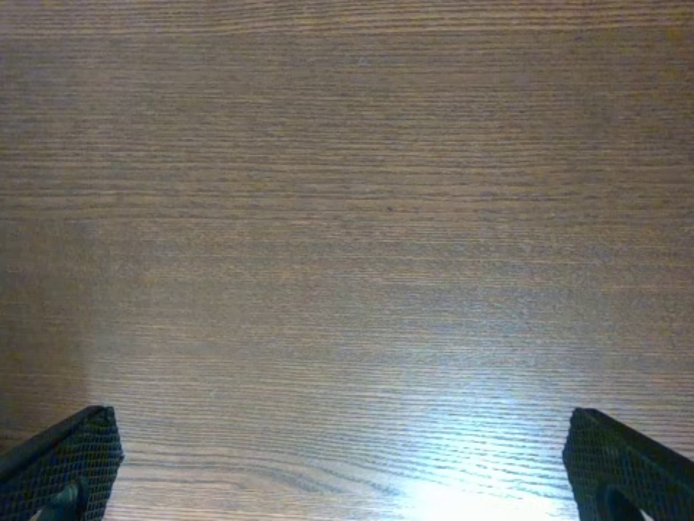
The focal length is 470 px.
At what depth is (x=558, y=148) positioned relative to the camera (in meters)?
0.261

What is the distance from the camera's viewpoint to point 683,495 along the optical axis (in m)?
0.064

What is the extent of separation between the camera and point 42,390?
11.51 inches

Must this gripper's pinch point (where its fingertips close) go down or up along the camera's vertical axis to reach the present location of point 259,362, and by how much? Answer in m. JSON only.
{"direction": "down", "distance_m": 0.027}

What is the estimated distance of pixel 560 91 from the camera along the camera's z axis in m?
0.257

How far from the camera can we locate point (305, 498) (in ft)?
0.968

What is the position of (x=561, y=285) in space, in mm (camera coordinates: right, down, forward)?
(123, 15, 271)

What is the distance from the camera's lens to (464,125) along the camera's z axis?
261 millimetres

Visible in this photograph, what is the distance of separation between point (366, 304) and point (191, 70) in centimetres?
16.7

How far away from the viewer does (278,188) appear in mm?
270

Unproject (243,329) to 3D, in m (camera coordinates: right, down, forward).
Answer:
(-0.062, 0.041, 0.282)

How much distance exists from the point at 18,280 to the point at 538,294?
31.4cm

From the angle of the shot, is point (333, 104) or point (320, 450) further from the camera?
point (320, 450)

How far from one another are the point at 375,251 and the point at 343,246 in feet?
0.061

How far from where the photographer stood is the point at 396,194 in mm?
268

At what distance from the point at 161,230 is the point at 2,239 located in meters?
0.101

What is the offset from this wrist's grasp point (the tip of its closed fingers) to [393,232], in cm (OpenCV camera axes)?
(2.9, -5.1, 17.6)

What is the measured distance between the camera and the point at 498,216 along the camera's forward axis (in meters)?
0.267

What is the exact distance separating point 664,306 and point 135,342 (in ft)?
1.028

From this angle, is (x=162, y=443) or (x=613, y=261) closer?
(x=613, y=261)

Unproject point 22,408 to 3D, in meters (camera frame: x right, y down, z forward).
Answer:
(-0.209, 0.095, 0.295)

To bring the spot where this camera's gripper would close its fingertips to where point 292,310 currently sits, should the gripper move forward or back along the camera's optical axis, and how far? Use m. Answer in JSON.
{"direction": "forward", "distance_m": 0.184}

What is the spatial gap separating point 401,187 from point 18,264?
0.238 metres

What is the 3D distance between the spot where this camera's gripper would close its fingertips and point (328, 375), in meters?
0.192

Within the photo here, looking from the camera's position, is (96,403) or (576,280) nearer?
(576,280)
